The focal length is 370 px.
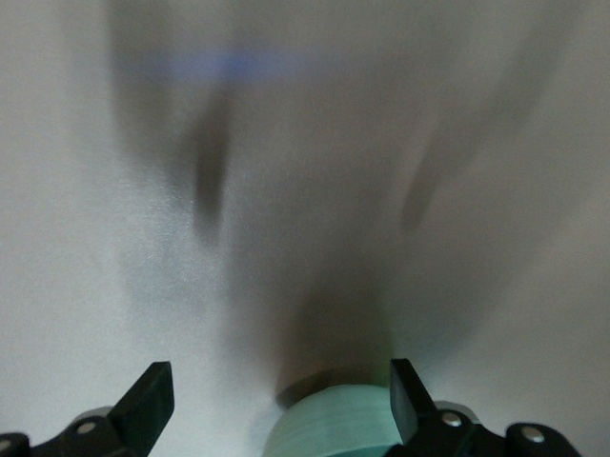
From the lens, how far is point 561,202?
0.175 m

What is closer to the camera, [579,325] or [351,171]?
[351,171]

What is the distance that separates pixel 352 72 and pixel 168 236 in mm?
102

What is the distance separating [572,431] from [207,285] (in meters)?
0.351

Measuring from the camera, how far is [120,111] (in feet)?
0.421

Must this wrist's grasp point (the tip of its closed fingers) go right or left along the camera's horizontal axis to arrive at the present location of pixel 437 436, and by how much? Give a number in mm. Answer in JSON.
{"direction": "right", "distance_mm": 45}

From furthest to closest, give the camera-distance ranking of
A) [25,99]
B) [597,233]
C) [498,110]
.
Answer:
[597,233] > [498,110] > [25,99]

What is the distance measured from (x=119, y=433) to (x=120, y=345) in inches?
4.08

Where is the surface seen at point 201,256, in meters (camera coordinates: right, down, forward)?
(-0.049, 0.012, 0.171)

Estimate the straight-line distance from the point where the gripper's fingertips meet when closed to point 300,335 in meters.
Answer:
0.050

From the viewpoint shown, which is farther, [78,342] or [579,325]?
[579,325]

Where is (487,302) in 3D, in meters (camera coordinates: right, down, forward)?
(0.106, 0.042, 0.215)

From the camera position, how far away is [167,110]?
0.426 feet

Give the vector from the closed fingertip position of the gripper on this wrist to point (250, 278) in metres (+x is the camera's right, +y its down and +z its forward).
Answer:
(-0.018, -0.036, 0.019)

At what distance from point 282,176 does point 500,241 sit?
4.63 inches

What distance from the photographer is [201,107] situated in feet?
0.428

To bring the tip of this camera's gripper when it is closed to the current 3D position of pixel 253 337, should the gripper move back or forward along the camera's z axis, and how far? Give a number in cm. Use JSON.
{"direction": "forward", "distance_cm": 4.7}

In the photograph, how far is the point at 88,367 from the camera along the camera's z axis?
0.691ft

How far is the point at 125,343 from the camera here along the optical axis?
0.201 meters

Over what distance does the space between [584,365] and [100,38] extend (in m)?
0.343

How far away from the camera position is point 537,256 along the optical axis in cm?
19.6

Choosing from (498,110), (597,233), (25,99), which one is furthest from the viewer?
(597,233)

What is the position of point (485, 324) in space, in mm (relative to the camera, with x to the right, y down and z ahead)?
(110, 58, 227)

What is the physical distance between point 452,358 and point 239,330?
14.4cm

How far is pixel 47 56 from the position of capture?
4.54 inches

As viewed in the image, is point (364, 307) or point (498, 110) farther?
point (364, 307)

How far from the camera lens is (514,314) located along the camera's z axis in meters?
0.224
